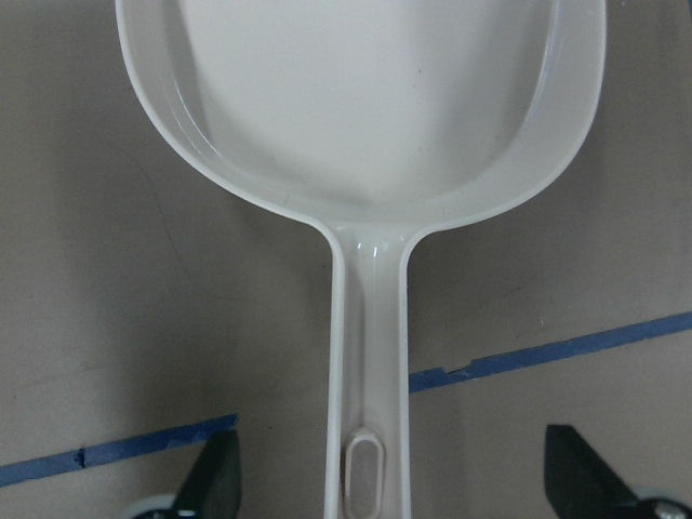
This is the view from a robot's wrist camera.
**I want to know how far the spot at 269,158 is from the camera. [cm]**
25.5

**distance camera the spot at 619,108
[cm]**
27.9

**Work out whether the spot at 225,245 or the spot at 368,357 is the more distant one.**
spot at 225,245

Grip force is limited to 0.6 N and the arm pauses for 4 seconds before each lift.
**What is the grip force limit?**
0.6 N

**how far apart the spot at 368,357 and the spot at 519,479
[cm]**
14.1

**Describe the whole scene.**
A shiny white object with a wide, shallow bowl and a long handle lies on a dull grey-brown surface. Strips of blue tape run across the surface on both sides of the handle. Two dark gripper fingers show at the bottom of the view, one on each side.

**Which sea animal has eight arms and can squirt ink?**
An octopus

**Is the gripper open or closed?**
Open

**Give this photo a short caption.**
White spoon-shaped object between gripper fingers

